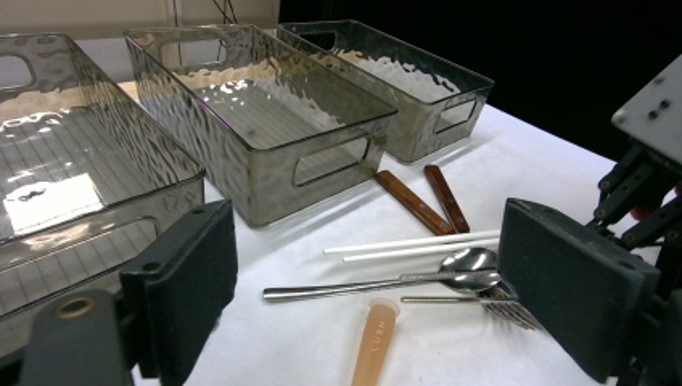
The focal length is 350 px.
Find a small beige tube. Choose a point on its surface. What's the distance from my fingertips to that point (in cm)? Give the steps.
Where the fingertips would meet: pixel (370, 216), depth ≈ 11.4 cm
Small beige tube: pixel (385, 311), depth ≈ 22.6 cm
Forward = object depth - fingertip depth = 22.6 - 11.4 = 11.2 cm
Right of the fingertips ≈ 1.9 cm
Down from the fingertips ≈ 6.9 cm
Straight-line distance = sqrt(forward^2 + right^2 + down^2) = sqrt(11.2^2 + 1.9^2 + 6.9^2) = 13.3 cm
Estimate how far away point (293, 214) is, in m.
0.302
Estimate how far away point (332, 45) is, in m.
0.580
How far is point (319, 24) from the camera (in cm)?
53.4
